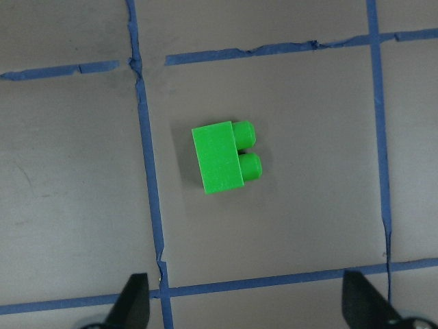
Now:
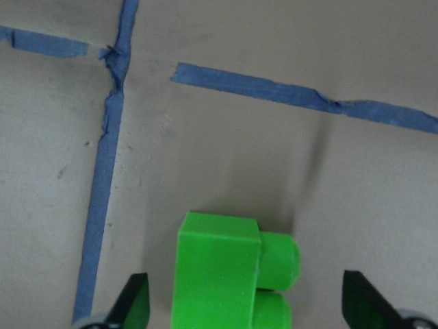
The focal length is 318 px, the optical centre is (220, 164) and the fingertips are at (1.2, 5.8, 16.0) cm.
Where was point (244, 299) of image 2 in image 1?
[232, 151]
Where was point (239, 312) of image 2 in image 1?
[232, 158]
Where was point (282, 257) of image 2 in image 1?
[244, 128]
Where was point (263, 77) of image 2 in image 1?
[209, 50]
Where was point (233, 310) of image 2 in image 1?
[229, 158]
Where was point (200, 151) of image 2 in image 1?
[190, 95]
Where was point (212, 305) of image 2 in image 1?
[218, 159]
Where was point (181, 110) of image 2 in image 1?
[174, 78]
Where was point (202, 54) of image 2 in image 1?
[176, 48]
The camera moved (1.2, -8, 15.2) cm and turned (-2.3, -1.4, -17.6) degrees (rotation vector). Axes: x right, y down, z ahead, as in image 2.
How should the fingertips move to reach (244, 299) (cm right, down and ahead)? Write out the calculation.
In image 1: (232, 151)
Lens distortion: small
Without the rotation = (232, 151) rotated by (2.3, 1.4, 17.6) degrees = (245, 144)
Parallax in y = 144 - 299 = -155 px
Pixels from centre = 144 - 164 = -20 px
Depth = (focal length × move down - pixels from centre × move ahead) / parallax = (318 × (-8) - (-20) × 15.2) / (-155) = (-2544 - (-304)) / (-155) = -2240 / (-155) = 14.5 cm
Right of the camera = (x - centre x) × depth / focal length = (244 - 220) × 14.5 / 318 = 1.1 cm
Down from the camera = (y - centre y) × depth / focal length = (299 - 164) × 14.5 / 318 = 6.2 cm
Offset = (right, down, depth) - fingertips = (1.1, 6.2, 14.5) - (1.2, 5.8, 16.0) = (-0.1, 0.4, -1.5) cm
Would closing now pinch that exact spot? yes
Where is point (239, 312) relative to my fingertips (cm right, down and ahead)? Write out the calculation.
In image 1: (232, 158)
Lens distortion: small
Without the rotation = (232, 158) rotated by (2.3, 1.4, 17.6) degrees = (243, 151)
Parallax in y = 151 - 312 = -161 px
Pixels from centre = 151 - 164 = -13 px
Depth = (focal length × move down - pixels from centre × move ahead) / parallax = (318 × (-8) - (-13) × 15.2) / (-161) = (-2544 - (-197.6)) / (-161) = -2346.4 / (-161) = 14.6 cm
Right of the camera = (x - centre x) × depth / focal length = (239 - 220) × 14.6 / 318 = 0.9 cm
Down from the camera = (y - centre y) × depth / focal length = (312 - 164) × 14.6 / 318 = 6.8 cm
Offset = (right, down, depth) - fingertips = (0.9, 6.8, 14.6) - (1.2, 5.8, 16.0) = (-0.3, 1.0, -1.4) cm
Would closing now pinch that exact spot? yes
